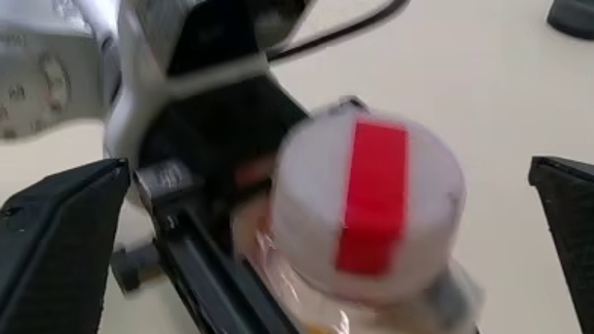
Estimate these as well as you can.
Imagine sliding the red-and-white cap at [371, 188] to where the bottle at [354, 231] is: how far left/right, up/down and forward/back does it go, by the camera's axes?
Left 0.4 centimeters; down 0.8 centimeters; back 0.6 centimeters.
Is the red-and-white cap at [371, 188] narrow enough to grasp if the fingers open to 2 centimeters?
No.
